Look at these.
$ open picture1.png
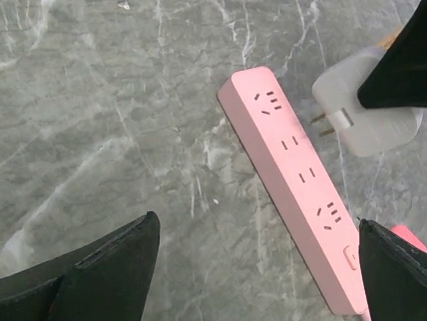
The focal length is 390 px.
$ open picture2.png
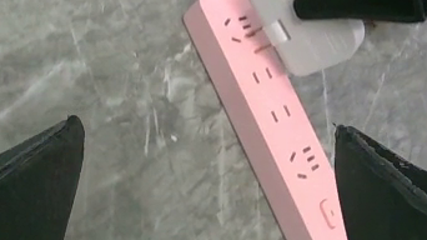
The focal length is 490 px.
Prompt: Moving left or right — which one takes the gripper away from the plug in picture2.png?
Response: left

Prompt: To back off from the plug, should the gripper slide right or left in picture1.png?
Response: left

